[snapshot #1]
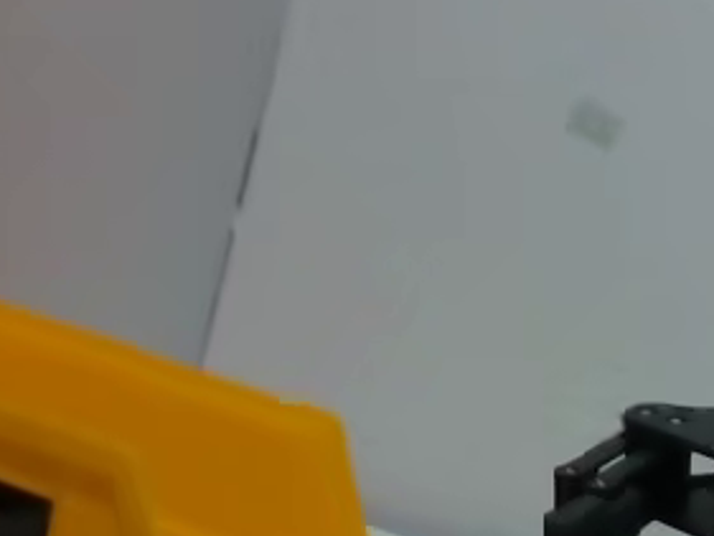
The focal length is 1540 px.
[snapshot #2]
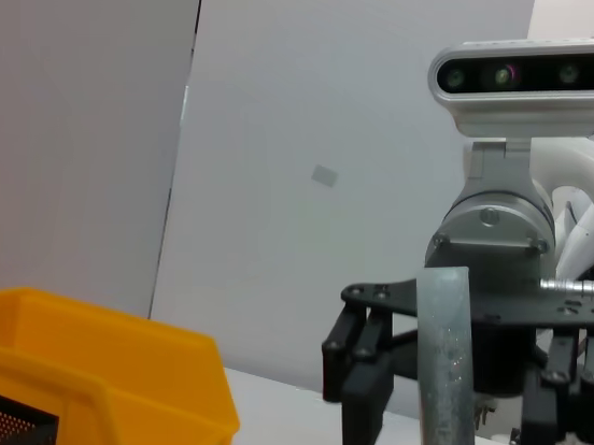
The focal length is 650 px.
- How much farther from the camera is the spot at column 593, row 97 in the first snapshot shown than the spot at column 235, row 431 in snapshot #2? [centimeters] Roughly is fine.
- 41 cm.
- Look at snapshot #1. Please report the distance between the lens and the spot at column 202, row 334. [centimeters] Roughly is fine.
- 95 cm.
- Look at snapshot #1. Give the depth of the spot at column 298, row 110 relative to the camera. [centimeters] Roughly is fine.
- 95 cm.
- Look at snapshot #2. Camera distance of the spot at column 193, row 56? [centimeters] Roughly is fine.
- 85 cm.
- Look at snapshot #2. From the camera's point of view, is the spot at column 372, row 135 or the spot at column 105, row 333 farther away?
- The spot at column 372, row 135.
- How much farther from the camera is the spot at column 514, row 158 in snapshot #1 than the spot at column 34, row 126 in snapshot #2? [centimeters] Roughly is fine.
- 33 cm.
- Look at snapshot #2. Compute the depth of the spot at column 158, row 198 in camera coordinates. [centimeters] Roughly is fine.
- 83 cm.
